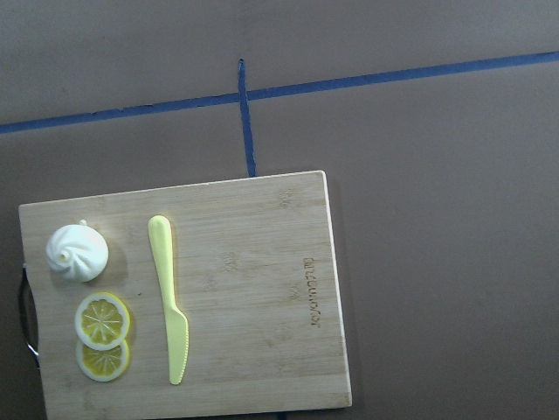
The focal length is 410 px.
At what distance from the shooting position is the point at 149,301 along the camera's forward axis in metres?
0.422

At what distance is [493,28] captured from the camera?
0.400 meters

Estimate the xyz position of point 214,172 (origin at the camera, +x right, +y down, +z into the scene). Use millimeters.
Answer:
(-69, -42, 429)

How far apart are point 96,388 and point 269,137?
323mm

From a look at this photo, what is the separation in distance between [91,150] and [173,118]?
97mm

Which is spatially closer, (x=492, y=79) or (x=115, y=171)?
(x=492, y=79)

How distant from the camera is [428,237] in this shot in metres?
0.410

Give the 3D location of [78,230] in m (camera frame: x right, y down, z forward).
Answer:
(-0.201, 0.018, 0.405)

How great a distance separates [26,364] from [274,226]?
0.322 m

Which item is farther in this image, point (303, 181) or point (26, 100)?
point (26, 100)

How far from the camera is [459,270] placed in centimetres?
40.8

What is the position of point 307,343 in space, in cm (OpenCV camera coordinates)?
(2.8, 13.2, 41.0)

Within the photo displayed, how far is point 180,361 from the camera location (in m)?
0.421

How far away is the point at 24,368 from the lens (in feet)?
1.485

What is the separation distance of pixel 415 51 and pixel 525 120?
12.8cm

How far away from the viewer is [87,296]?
0.429 meters

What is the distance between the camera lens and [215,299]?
0.416m

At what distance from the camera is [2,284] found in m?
0.453

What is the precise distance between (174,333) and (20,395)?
20.3 cm

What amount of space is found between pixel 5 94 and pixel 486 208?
52.6cm
